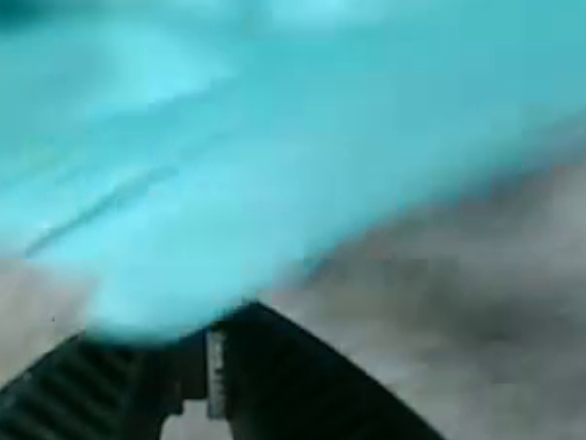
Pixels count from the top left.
From where this photo was taken, how far away is the surface at (220, 368) (centimeters)? Round it. Around 12 cm.
How far does the camera sit from the surface at (561, 312) (centimeters)? Round it. Around 12 cm.
The surface at (51, 322) or the surface at (71, 437): which one is farther away from the camera? The surface at (51, 322).
